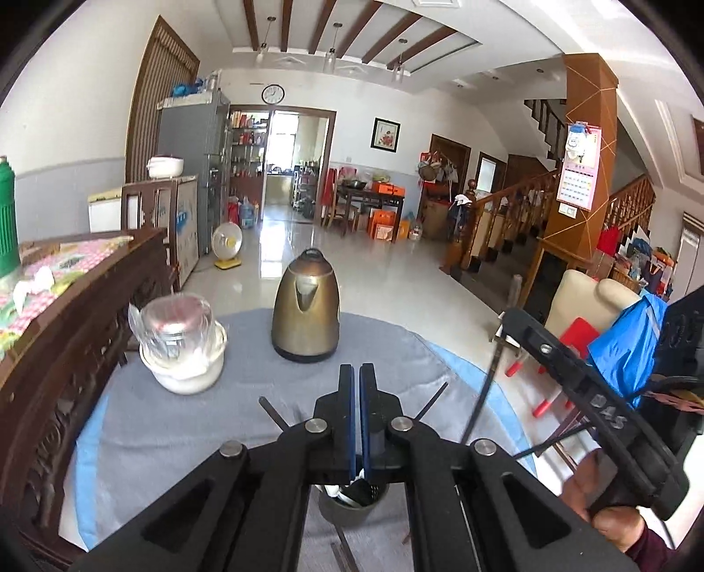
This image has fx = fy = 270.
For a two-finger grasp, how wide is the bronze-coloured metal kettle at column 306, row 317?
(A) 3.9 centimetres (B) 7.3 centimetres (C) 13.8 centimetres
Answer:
C
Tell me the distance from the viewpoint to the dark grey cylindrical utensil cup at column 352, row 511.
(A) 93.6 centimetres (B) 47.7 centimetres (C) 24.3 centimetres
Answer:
C
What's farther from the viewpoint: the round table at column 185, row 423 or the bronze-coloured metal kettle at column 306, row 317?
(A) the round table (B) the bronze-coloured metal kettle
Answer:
B
